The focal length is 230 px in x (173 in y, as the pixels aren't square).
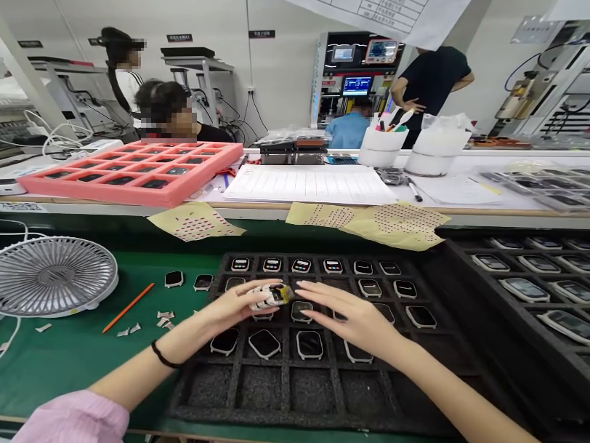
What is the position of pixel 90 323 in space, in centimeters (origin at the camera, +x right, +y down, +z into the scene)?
(-38.7, 25.7, 39.4)

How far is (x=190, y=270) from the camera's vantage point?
53.4cm

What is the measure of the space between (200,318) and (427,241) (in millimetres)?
431

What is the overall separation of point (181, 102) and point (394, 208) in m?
1.033

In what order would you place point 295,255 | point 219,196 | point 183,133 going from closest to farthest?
point 219,196 → point 295,255 → point 183,133

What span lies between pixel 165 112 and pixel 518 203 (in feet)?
3.534

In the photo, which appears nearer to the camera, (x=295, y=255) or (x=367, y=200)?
(x=367, y=200)

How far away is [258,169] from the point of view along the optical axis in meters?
0.535

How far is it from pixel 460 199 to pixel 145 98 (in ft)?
3.752

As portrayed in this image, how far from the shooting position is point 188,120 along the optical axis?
1.014 meters

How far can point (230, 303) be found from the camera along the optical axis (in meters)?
0.312

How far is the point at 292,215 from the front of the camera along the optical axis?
408 millimetres

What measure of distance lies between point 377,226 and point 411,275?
19.2 cm

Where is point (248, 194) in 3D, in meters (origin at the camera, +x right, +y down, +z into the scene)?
(-0.085, -0.064, 0.409)

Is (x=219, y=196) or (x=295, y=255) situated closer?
(x=219, y=196)

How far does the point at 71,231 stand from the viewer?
1087 millimetres

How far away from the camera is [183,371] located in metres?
0.307

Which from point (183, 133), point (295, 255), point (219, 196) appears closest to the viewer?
point (219, 196)

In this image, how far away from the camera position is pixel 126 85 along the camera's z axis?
4.724 ft

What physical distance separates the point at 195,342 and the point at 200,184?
0.349m

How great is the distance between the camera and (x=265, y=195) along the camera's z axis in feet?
1.352

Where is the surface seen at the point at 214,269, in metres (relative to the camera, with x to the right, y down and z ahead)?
(-0.194, 0.153, 0.533)
